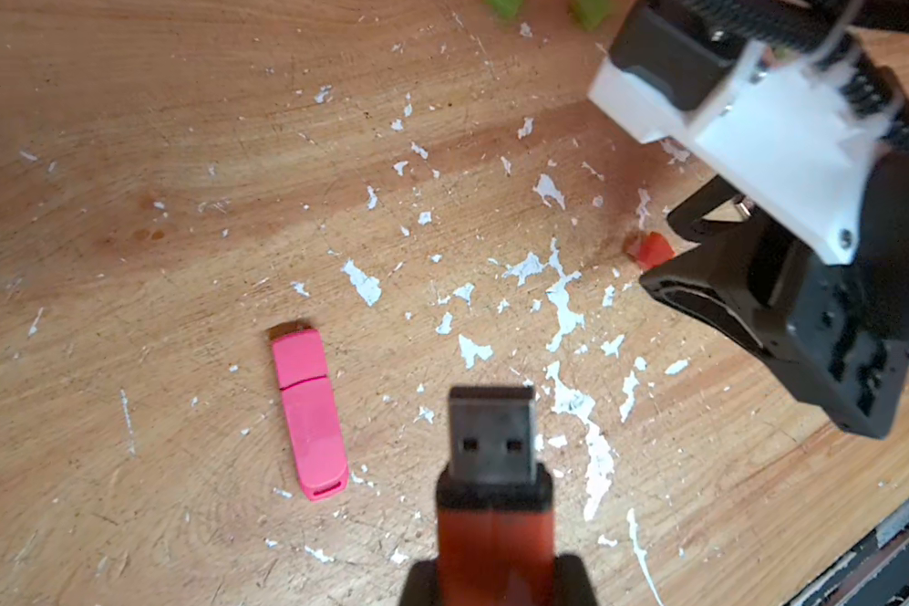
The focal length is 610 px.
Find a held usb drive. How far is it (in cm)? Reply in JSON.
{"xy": [494, 537], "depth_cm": 8.1}
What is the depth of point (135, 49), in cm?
22.5
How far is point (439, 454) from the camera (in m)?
0.260
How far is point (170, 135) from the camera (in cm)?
22.8
